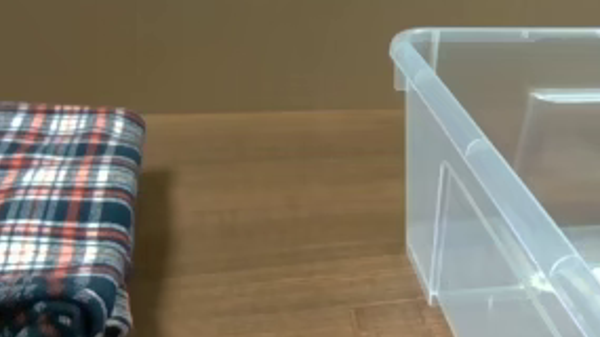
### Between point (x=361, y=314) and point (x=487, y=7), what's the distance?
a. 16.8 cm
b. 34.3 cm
b. 34.3 cm

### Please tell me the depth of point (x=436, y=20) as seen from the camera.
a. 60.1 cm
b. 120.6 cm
a. 60.1 cm

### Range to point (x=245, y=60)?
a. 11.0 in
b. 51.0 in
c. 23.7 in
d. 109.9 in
c. 23.7 in

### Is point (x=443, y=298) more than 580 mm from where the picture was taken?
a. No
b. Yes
a. No

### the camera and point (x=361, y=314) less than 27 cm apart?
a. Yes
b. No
b. No

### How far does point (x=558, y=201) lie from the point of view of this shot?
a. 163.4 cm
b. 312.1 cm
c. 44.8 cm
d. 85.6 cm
c. 44.8 cm

